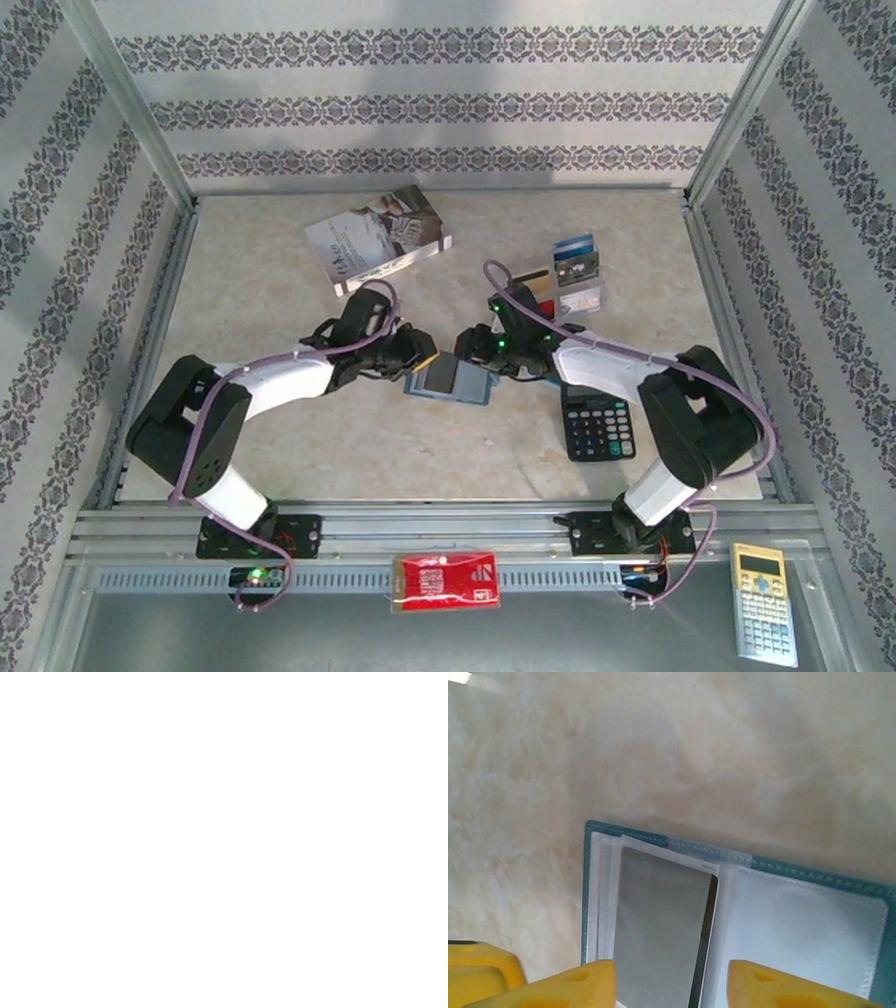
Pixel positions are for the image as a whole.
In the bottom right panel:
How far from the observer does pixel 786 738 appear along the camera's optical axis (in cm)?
12.2

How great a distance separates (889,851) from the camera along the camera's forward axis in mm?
105

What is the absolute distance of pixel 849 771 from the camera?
110mm

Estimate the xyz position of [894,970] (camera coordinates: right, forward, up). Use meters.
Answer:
(0.072, 0.102, -0.042)

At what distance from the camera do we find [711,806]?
144mm

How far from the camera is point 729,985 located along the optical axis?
0.091m

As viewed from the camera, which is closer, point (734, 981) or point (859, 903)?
point (734, 981)

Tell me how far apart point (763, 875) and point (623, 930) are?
3.33 inches

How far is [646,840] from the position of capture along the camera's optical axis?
0.542ft

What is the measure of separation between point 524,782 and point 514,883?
8.3 centimetres

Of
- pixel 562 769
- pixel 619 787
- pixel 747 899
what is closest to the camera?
pixel 747 899

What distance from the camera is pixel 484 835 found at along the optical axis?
0.284 meters

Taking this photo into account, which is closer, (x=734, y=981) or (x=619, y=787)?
(x=734, y=981)

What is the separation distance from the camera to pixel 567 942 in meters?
0.219

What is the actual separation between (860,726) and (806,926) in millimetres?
70

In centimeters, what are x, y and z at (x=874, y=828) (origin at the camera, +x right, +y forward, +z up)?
(6.6, 10.7, 0.4)

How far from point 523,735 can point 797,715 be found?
19.1 cm
